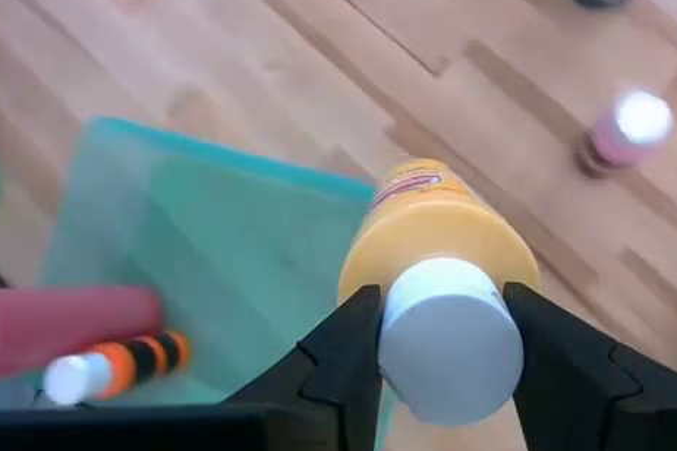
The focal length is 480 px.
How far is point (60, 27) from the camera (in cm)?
41.0
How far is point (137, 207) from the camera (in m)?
0.386
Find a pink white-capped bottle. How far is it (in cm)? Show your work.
Pixel: (632, 129)
Opposite edges: (603, 114), (643, 157)
Size in the image = √((643 − 603)² + (157 − 114)²) = 59 px
Real size ≈ 3.1 cm
Distance = focal length × real size ÷ size in the image = 480 × 3.1 ÷ 59 = 25.2 cm
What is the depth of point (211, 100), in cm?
38.4
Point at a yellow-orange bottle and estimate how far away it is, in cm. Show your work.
Pixel: (440, 251)
Opposite edges: (365, 223), (517, 375)
Size in the image = √((517 − 365)² + (375 − 223)²) = 215 px
Real size ≈ 4.7 cm
Distance = focal length × real size ÷ size in the image = 480 × 4.7 ÷ 215 = 10.5 cm
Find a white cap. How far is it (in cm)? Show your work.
Pixel: (449, 333)
Opposite edges: (409, 269), (483, 417)
Size in the image = √((483 − 409)² + (417 − 269)²) = 165 px
Real size ≈ 3.2 cm
Distance = focal length × real size ÷ size in the image = 480 × 3.2 ÷ 165 = 9.3 cm
